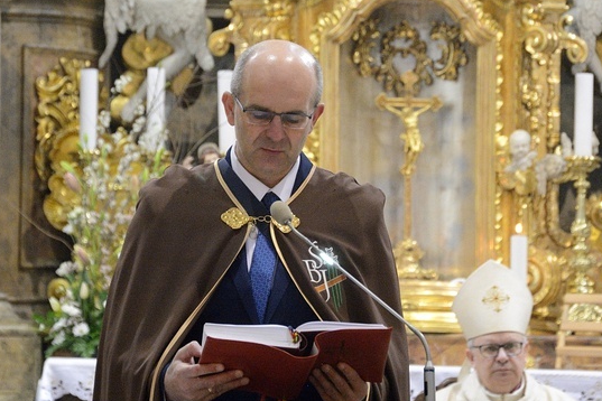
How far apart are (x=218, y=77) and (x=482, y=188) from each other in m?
1.42

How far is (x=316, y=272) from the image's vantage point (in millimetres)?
7709

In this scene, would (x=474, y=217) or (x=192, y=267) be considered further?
(x=474, y=217)

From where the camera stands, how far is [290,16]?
50.2ft

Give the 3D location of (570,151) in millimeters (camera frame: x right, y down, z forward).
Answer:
(1340, -243, 15501)

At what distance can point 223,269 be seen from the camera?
765 centimetres

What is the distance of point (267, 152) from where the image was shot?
7554 mm

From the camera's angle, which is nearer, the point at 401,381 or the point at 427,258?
the point at 401,381

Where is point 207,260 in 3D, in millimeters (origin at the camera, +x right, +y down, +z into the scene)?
(-230, 148, 7693)

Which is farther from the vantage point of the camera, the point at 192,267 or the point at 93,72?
the point at 93,72

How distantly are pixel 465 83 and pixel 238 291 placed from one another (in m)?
8.08

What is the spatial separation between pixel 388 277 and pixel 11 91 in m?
7.92

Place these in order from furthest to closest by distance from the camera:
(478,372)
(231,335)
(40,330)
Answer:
(40,330) → (478,372) → (231,335)

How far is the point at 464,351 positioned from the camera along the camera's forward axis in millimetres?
14598

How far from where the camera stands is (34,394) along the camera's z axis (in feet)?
48.2

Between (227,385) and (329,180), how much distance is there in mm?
1348

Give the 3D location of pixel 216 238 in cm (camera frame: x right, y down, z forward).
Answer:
(-21, 9, 776)

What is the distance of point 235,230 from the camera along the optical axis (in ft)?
25.5

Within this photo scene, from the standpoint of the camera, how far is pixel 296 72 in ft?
24.4

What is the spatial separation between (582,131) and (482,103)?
0.79 metres

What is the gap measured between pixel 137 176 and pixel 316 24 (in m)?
1.25

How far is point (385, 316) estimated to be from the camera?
26.2ft

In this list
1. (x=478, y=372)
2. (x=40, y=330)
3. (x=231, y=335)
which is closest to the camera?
(x=231, y=335)
